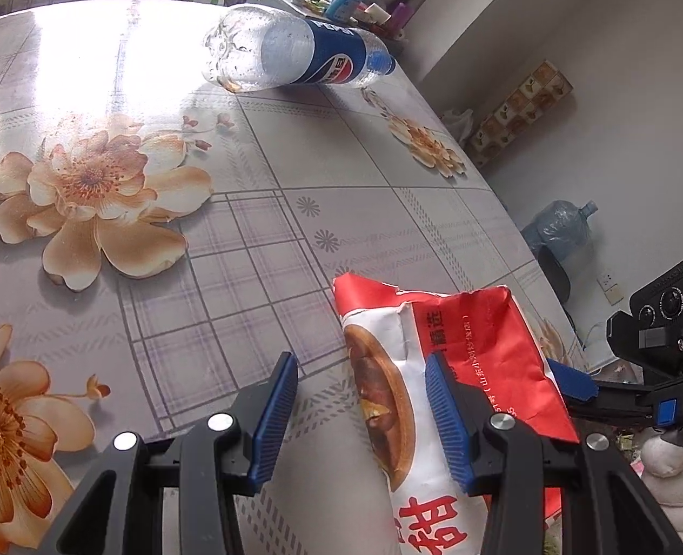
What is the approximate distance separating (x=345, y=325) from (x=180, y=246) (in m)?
0.08

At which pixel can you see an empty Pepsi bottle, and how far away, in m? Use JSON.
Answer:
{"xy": [301, 51], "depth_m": 0.205}

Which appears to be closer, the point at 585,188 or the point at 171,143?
the point at 171,143

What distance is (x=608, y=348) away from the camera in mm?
1215

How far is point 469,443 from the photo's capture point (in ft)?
0.23

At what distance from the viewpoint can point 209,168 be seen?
170 millimetres

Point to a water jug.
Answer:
[561, 226]

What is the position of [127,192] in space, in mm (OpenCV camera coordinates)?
(-106, -41, 135)

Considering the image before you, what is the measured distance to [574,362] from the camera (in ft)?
0.89

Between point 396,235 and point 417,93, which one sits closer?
point 396,235

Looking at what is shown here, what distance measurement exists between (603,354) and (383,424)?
171.3cm

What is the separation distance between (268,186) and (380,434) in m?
0.14

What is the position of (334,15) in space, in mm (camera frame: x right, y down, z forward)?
(-38, -829, 815)

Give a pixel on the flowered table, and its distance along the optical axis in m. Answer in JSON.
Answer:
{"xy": [145, 237], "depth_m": 0.130}

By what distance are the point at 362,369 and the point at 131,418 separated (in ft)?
0.30

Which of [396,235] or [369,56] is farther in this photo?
[369,56]

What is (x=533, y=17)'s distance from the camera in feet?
3.22

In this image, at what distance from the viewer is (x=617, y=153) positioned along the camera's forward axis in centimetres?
112.1

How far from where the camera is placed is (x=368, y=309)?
141 mm

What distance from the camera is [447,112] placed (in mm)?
1424
